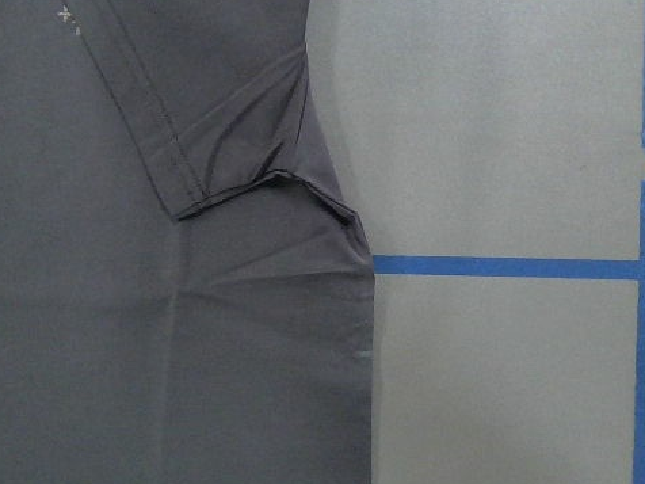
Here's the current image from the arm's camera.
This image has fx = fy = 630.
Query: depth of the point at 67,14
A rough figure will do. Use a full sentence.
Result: From where the picture was taken, the point at 67,14 is about 34 centimeters away.
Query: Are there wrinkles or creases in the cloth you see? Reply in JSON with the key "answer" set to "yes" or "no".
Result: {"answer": "yes"}
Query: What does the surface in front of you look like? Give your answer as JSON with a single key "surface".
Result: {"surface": "a plain, flat, light grey surface marked with strips of blue tape"}
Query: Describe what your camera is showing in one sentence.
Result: A dark grey garment with a folded, stitched sleeve lies on a light grey surface marked with blue tape.
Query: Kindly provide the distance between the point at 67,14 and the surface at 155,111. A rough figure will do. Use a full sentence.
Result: The direct distance between the point at 67,14 and the surface at 155,111 works out to 7 centimeters.
